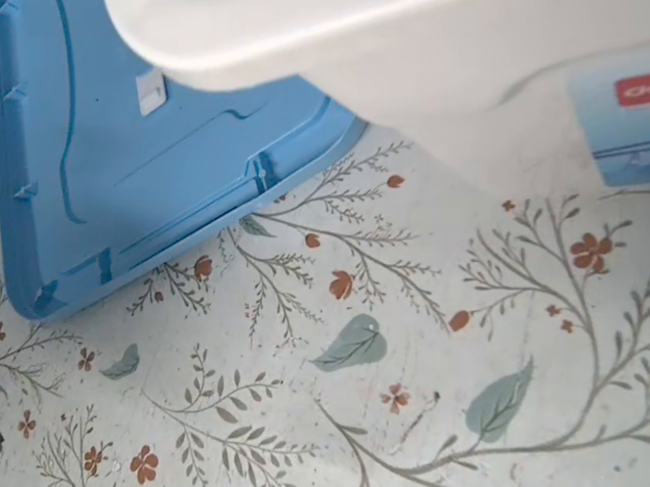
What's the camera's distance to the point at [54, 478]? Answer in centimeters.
Roughly 32.8 centimeters from the viewpoint.
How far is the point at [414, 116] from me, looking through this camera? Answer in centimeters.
Close to 14.9 centimeters.
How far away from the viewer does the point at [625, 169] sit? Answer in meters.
About 0.195 meters from the camera.
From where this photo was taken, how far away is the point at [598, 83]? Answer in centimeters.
Estimated at 13.6 centimeters.
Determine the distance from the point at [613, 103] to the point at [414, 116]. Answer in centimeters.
Approximately 4.4 centimeters.
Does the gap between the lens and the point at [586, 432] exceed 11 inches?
no
